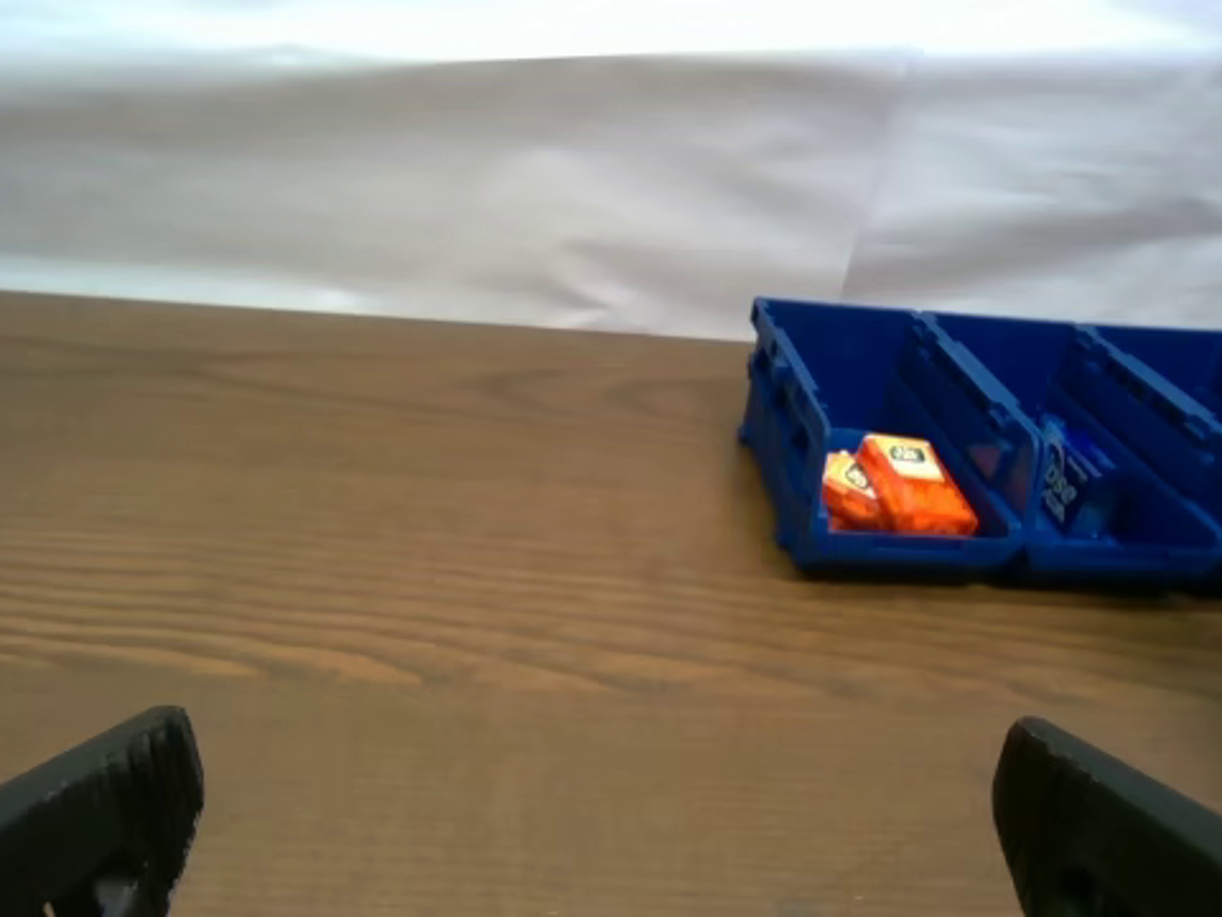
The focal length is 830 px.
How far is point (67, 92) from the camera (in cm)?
52.5
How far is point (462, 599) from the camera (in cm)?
36.1
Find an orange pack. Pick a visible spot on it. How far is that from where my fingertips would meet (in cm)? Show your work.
Where the fingertips would meet: at (582, 766), depth: about 9.6 cm
Orange pack: at (922, 505), depth: about 37.8 cm
Ahead = object depth - fingertip depth = 37.8 - 9.6 = 28.2 cm
Right of the fingertips: about 15.7 cm
Down from the fingertips: about -1.5 cm
Total distance = sqrt(ahead^2 + right^2 + down^2) = sqrt(28.2^2 + 15.7^2 + (-1.5)^2) = 32.3 cm
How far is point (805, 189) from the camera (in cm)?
54.4
